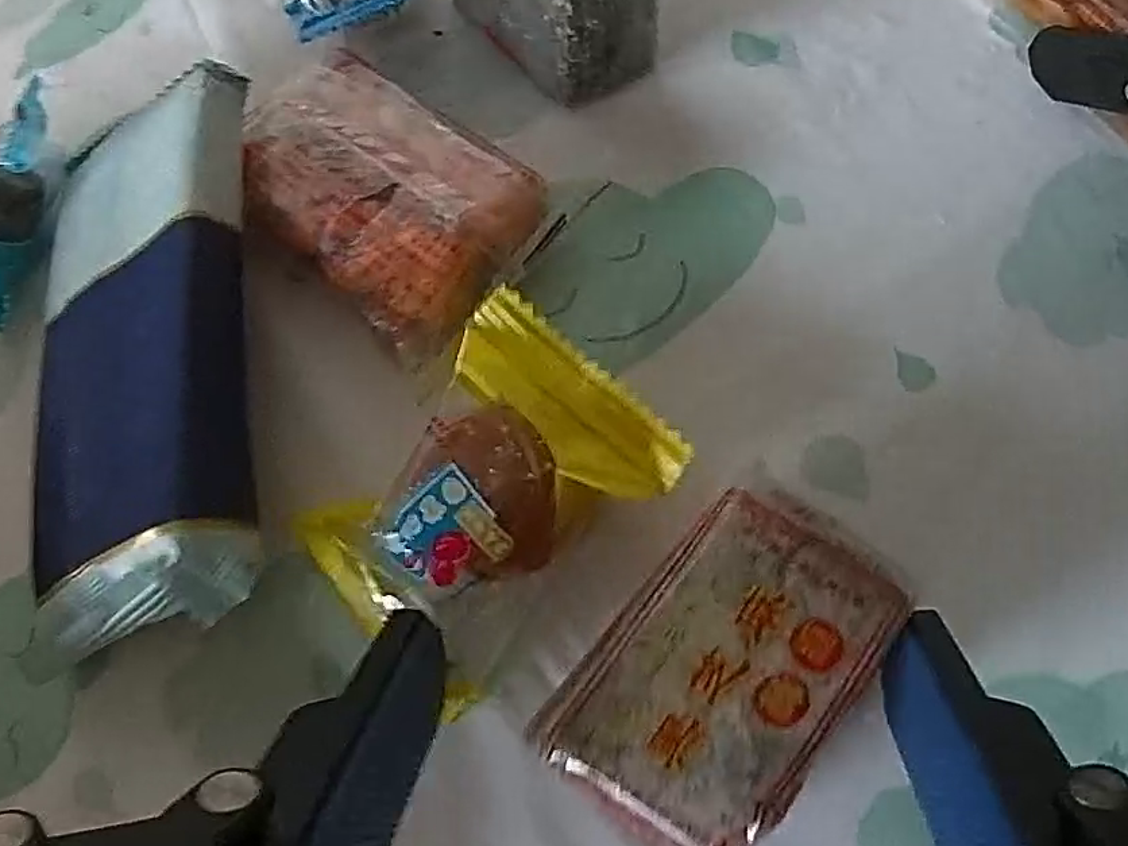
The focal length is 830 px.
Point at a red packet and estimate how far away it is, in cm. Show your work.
Pixel: (699, 709)
Edge pixels: (632, 602), (820, 745)
Size in pixels = sqrt((820 - 632)**2 + (745 - 602)**2) = 236 px
True size ~ 3.2 cm
Depth = focal length * true size / size in pixels = 830 * 3.2 / 236 = 11.3 cm
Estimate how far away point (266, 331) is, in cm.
15.2
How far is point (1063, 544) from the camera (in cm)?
13.4
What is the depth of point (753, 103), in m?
0.18
